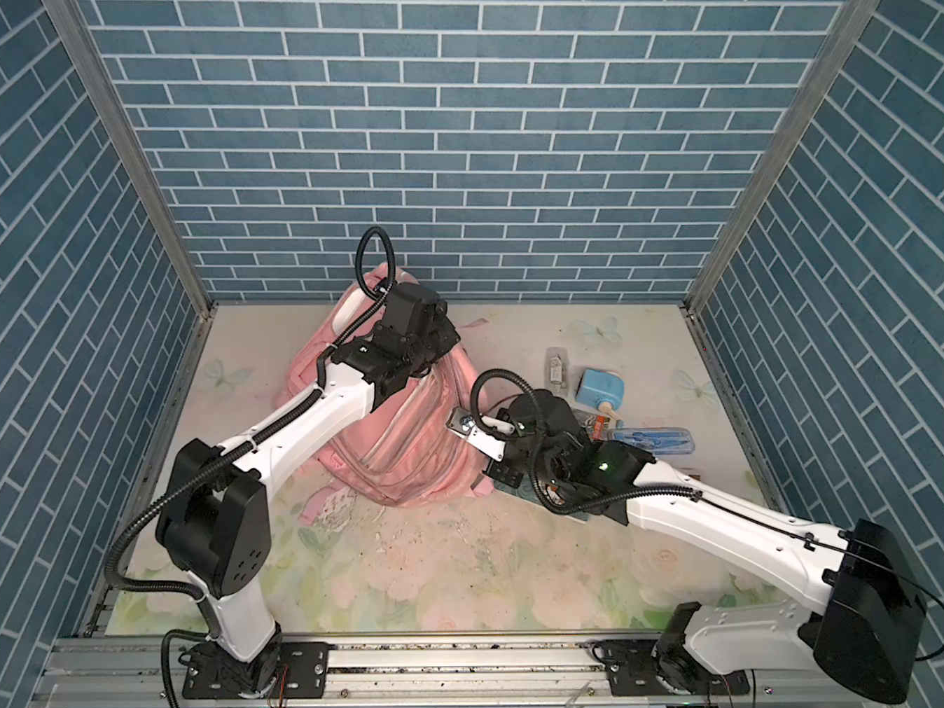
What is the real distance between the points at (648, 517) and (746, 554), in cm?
9.1
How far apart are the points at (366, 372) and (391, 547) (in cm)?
41.0
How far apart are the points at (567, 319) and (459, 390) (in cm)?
51.9
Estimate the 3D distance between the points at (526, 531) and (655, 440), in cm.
31.7
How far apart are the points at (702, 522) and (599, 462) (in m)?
0.118
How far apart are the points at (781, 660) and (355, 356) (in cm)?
55.6
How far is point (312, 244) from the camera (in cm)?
113.3
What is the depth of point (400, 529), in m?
0.892
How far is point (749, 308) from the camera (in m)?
1.072
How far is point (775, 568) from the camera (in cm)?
45.8
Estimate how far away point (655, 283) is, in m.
1.246
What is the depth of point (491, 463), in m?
0.699
